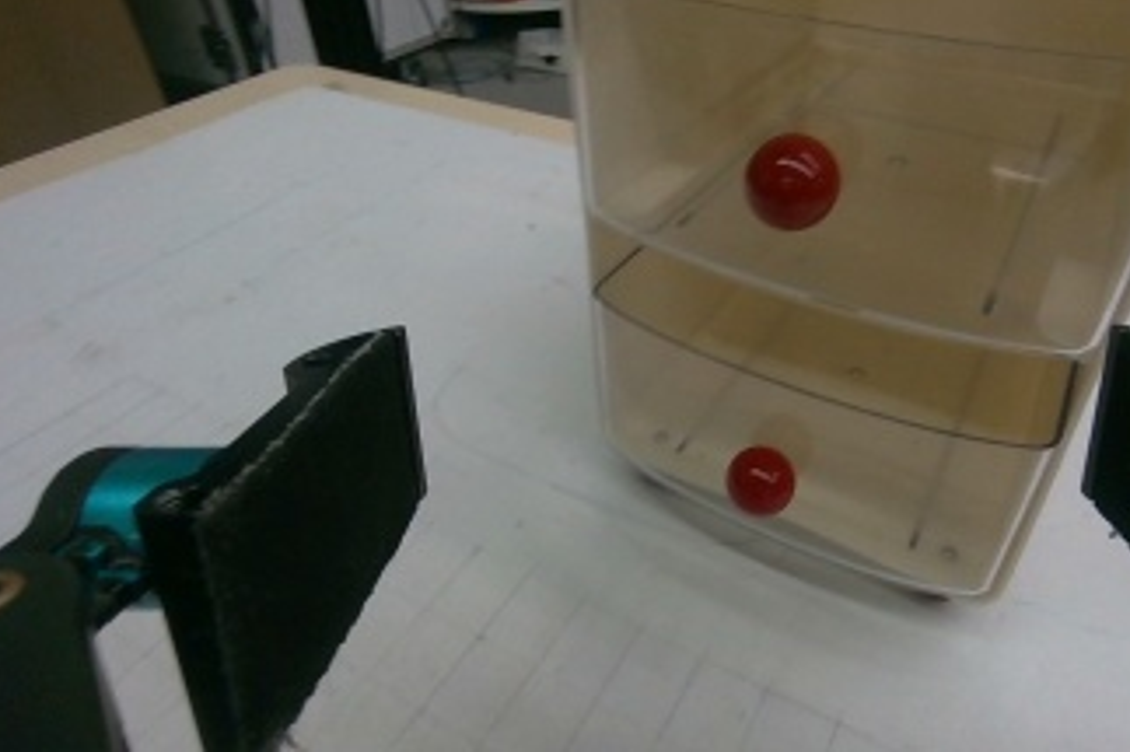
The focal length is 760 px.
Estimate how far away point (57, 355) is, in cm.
31.1
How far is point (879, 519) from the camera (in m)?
0.191
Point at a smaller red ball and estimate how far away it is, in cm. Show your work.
Position in the image: (760, 470)
Endpoints: (752, 513), (768, 449)
Size in the image = sqrt((768 - 752)^2 + (513 - 449)^2) = 66 px
Actual size: about 1.6 cm
Distance = focal length * actual size / size in the image = 760 * 1.6 / 66 = 18.4 cm
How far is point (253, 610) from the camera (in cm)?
6.2
